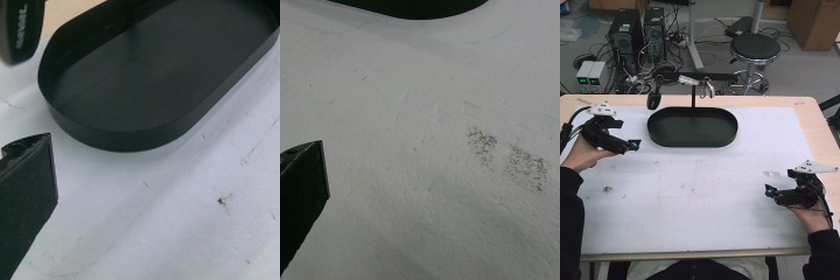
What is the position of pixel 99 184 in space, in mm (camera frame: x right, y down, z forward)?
(-30, 33, 224)

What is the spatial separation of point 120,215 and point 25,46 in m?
0.125

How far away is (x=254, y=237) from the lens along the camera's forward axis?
0.199 meters

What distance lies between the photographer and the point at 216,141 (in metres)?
0.242

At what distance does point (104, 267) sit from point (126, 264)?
0.045 ft

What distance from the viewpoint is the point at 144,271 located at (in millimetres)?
190

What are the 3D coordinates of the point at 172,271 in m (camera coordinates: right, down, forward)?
(0.021, 0.084, 0.189)

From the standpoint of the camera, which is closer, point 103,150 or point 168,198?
point 168,198

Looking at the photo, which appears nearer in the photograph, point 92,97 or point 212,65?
point 92,97

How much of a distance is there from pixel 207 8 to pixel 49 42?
0.195m

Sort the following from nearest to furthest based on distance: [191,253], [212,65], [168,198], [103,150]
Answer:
[191,253], [168,198], [103,150], [212,65]

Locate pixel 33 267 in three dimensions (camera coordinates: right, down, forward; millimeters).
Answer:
(-67, 81, 194)

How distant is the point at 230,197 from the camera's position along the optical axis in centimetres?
21.5

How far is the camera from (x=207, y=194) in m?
0.217

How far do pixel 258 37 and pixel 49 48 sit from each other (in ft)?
0.729

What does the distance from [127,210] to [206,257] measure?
62 millimetres

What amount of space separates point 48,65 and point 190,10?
7.24 inches

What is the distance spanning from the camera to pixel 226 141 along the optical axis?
9.54 inches

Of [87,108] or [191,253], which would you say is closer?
[191,253]

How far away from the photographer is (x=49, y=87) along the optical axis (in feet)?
0.879

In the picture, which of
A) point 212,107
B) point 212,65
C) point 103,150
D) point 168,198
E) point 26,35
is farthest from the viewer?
point 212,65

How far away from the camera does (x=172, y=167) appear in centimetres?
23.0

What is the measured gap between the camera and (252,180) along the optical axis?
222mm
